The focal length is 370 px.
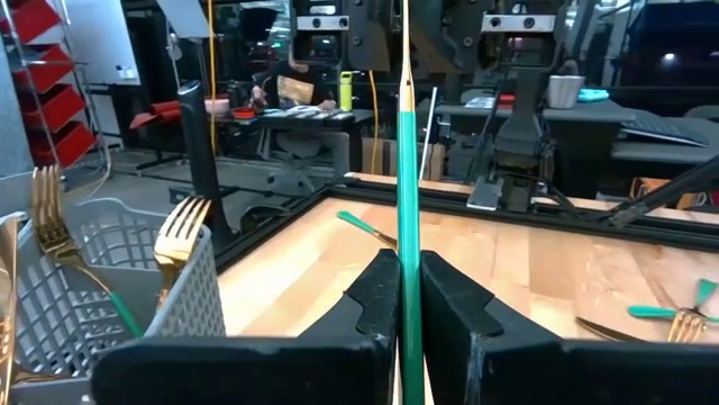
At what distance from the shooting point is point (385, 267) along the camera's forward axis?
0.093m

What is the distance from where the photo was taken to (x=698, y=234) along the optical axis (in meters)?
0.557

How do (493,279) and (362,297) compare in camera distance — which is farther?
(493,279)

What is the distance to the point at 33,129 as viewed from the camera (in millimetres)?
3098

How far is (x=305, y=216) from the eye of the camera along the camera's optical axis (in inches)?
26.50

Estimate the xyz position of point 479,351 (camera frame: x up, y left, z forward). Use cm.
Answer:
(-2.2, -1.8, 5.5)

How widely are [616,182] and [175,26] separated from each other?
12.353 ft

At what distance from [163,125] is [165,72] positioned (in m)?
1.287

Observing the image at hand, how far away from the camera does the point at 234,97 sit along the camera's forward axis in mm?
2534

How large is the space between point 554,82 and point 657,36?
9.002ft

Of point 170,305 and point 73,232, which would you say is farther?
point 73,232

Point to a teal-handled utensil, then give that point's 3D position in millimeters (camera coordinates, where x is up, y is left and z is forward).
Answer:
(407, 203), at (1, -12, 101)

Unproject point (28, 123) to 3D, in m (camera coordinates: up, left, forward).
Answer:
(0.706, 2.843, 3.065)

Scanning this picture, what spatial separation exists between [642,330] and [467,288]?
0.422 meters

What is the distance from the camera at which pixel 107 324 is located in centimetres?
26.6

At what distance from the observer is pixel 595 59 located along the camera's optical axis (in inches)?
118.45

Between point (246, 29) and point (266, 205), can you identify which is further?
point (246, 29)

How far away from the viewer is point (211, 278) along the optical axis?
1.010 feet
